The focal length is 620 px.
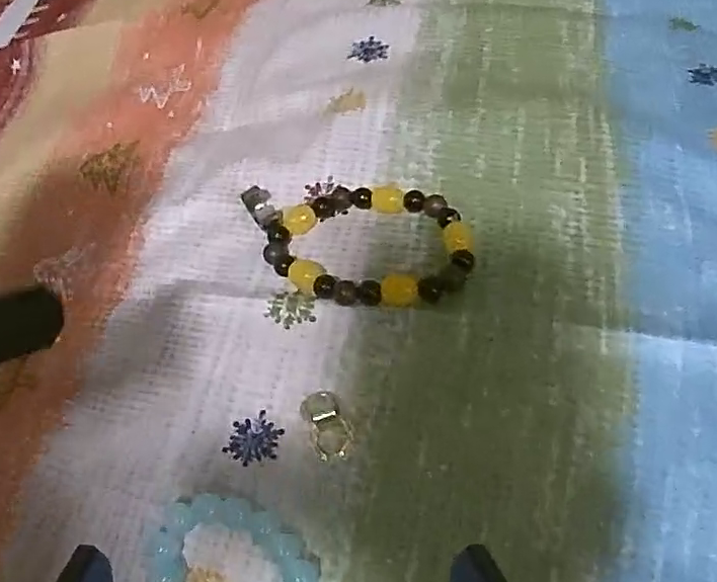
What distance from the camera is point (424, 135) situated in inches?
11.55

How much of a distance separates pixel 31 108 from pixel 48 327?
309 millimetres

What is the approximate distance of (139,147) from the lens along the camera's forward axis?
332mm

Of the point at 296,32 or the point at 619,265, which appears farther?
the point at 296,32

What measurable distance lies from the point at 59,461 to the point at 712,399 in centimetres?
25.9

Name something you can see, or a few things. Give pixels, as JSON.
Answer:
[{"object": "yellow-and-dark bead bracelet", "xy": [367, 247]}, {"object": "small gold ring", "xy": [328, 427]}]

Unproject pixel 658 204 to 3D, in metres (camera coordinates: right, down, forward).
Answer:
(0.131, -0.042, 0.249)

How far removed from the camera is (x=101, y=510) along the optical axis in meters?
0.215

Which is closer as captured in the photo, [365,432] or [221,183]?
[365,432]

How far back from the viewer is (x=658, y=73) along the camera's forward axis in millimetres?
297

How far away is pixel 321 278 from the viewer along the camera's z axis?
0.253 meters

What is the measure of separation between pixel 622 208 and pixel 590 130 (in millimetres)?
49

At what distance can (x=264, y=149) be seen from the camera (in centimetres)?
30.9

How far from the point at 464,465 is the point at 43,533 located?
6.56 inches

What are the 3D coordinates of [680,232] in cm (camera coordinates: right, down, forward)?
(13.7, -3.0, 24.1)

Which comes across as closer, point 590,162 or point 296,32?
point 590,162

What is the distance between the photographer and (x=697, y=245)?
23.5 centimetres

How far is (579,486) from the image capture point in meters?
0.193
